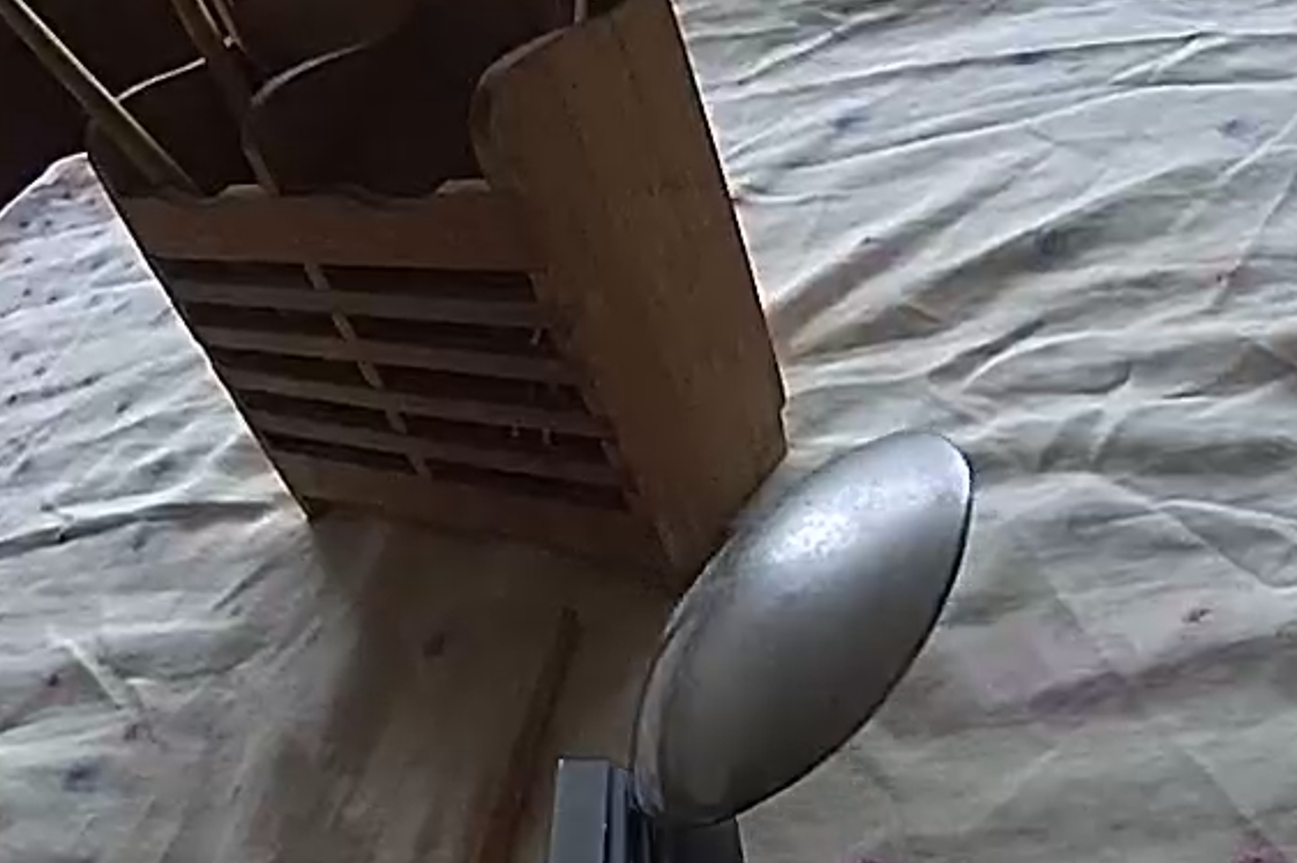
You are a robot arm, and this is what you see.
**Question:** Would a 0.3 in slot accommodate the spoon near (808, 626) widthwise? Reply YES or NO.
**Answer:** NO.

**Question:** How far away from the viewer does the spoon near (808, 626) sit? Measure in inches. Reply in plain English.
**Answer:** The spoon near (808, 626) has a depth from the camera of 4.2 in.

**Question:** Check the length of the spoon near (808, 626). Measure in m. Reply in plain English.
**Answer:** The longest side of the spoon near (808, 626) is approximately 0.038 m.

